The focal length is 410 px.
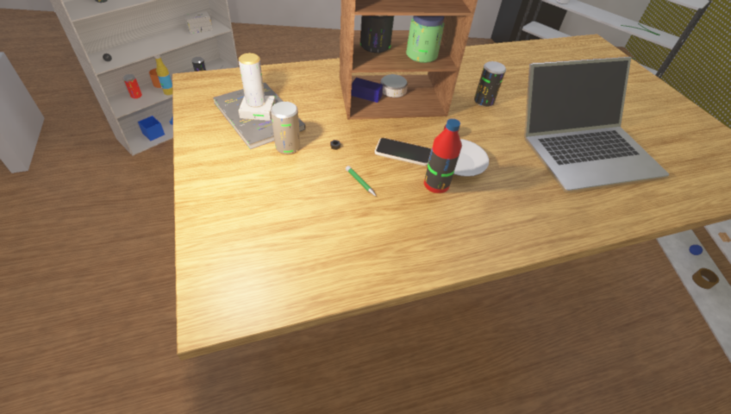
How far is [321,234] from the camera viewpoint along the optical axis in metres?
0.916

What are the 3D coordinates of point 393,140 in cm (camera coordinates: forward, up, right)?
(114.0, 18.5, 7.7)

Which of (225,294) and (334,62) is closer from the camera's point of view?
(225,294)

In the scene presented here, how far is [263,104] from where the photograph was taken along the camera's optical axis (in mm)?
1146

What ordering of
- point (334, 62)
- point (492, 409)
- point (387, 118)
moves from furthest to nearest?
point (492, 409)
point (334, 62)
point (387, 118)

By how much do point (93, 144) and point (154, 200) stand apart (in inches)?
25.12

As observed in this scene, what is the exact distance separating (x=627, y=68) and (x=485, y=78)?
40.0 centimetres

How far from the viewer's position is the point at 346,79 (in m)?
1.170

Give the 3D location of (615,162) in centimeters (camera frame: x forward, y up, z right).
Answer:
(113.5, 12.2, 68.9)

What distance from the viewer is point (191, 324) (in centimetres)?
75.6

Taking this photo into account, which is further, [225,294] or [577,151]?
[577,151]

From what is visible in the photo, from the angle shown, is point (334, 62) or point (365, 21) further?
point (334, 62)

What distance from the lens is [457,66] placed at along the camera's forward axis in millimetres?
1129

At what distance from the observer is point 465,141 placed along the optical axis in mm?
1135

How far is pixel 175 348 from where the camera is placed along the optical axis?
164.8 centimetres

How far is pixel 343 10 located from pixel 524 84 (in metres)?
0.671

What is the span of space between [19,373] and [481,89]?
1.941 m

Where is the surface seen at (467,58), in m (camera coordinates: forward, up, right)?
(1.496, 0.539, 0.370)

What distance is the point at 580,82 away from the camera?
1.170 meters

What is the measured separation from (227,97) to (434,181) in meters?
0.658

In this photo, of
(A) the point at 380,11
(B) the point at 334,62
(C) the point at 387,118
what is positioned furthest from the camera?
(B) the point at 334,62

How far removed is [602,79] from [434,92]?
0.479 meters

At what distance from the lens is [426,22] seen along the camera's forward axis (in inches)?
41.52
